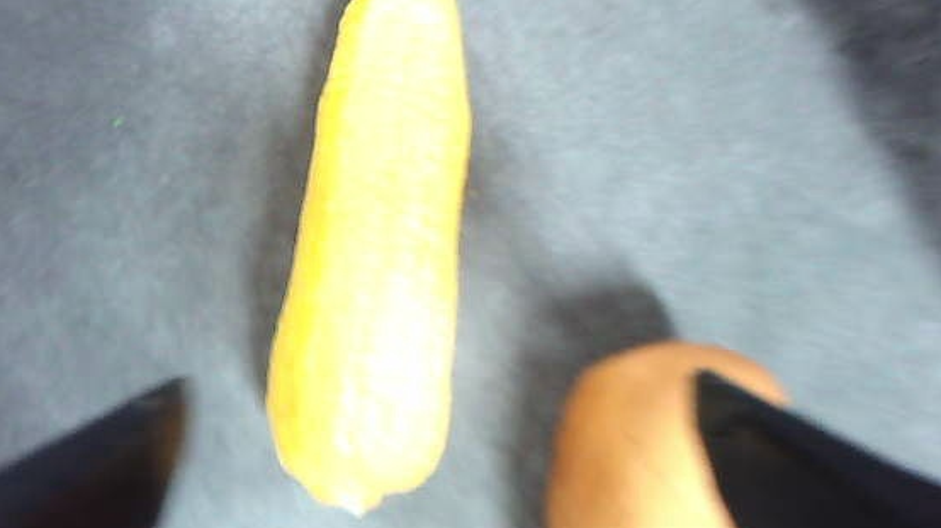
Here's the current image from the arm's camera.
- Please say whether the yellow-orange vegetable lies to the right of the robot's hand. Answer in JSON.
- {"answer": false}
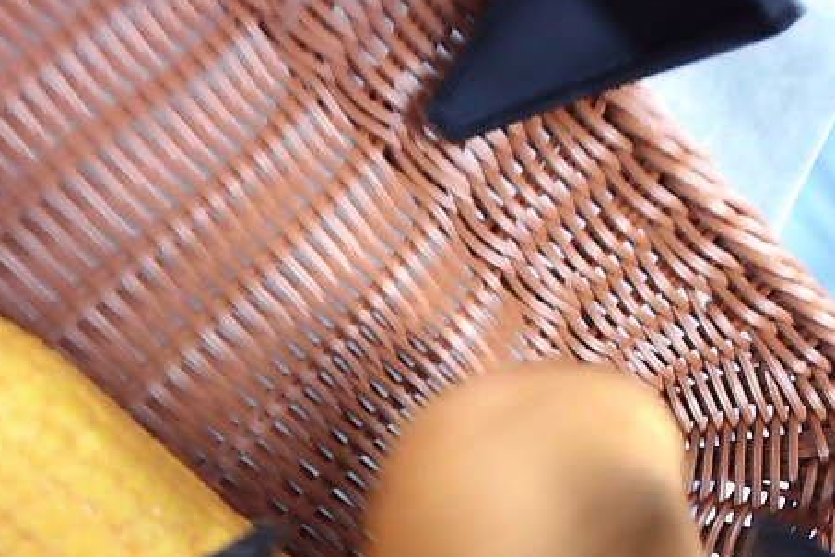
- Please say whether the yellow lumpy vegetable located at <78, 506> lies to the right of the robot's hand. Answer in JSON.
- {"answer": false}
